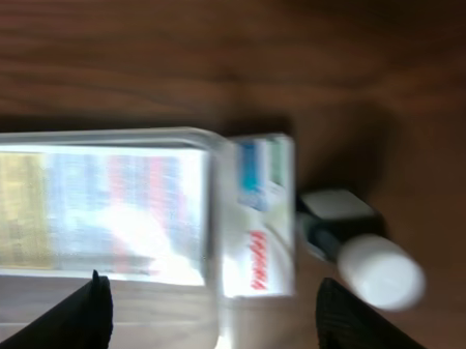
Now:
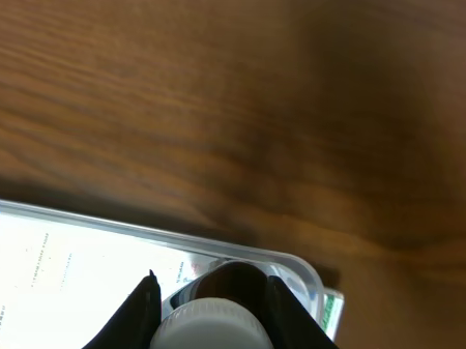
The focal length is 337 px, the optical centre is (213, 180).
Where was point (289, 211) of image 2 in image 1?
[235, 76]
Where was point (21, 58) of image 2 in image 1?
out of view
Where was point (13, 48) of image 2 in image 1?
out of view
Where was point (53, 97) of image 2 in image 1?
out of view
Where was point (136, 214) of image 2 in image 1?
[92, 117]
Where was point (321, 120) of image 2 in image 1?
out of view
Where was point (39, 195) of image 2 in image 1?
[6, 121]
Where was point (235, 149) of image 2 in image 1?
[165, 26]
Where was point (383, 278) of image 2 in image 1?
[346, 120]
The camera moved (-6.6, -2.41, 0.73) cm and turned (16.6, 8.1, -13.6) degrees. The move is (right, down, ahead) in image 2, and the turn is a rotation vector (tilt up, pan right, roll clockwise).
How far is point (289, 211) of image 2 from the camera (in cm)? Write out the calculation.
In image 1: (235, 76)
Lens distortion: small
With the camera's turn undone = (235, 76) rotated by (-16.6, -8.1, 13.6) degrees = (199, 178)
Parallax in x = 199 - 289 = -90 px
Pixels from centre = 199 - 213 = -14 px
Depth = (focal length * move right - pixels from centre * move ahead) / parallax = (337 * (-6.6) - (-14) * 0.73) / (-90) = (-2224.2 - (-10.22)) / (-90) = -2213.98 / (-90) = 24.6 cm
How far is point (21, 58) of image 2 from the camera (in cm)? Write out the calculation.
In image 1: out of view, so can't triangulate
Depth ~ 23.4 cm
